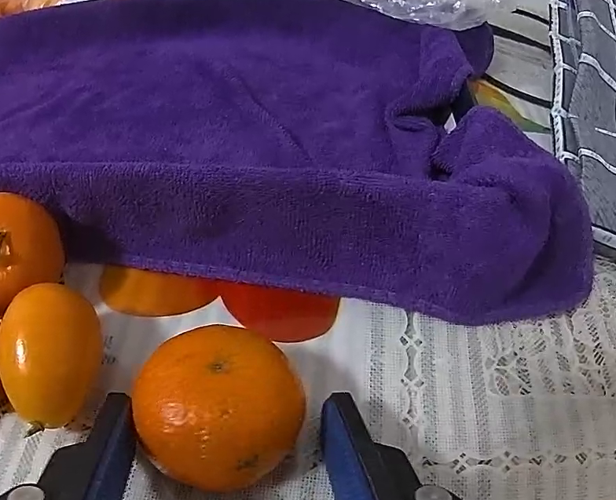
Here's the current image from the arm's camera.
- Can you tell if the spot at (394, 220) is closer to the camera than the spot at (502, 25)? True or false?
- true
- Determine the distance from the spot at (434, 70) to the spot at (242, 175). I need it in cm.
- roughly 12 cm
- how far away is the spot at (242, 175) from the camera in this shot
I need it in cm.
- roughly 14 cm
- Please tell me the depth of the spot at (317, 101) as seen from the camera. I need it in cm.
- roughly 23 cm
